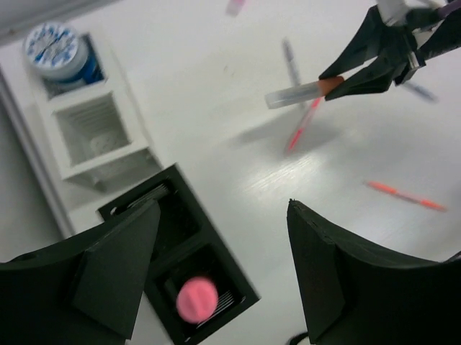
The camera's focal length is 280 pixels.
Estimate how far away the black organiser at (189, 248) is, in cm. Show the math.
Real span ~ 18.5 cm
Opposite edges: (135, 186), (220, 327)
Span in the image = sqrt((220 - 135)**2 + (327 - 186)**2) = 165 px
Distance from the camera = focal length * real span / span in the image = 280 * 18.5 / 165 = 31.4 cm
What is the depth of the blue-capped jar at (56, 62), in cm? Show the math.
Real span ~ 6.5 cm
Opposite edges: (42, 76), (83, 39)
Span in the image = sqrt((83 - 42)**2 + (76 - 39)**2) = 55 px
Distance from the camera = focal length * real span / span in the image = 280 * 6.5 / 55 = 33.1 cm
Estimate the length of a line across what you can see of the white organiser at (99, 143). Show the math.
Real span ~ 11.1 cm
Opposite edges: (46, 131), (133, 98)
Span in the image = sqrt((133 - 46)**2 + (131 - 98)**2) = 93 px
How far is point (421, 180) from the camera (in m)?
0.494
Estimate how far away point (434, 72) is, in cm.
54.0
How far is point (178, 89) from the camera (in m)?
0.500
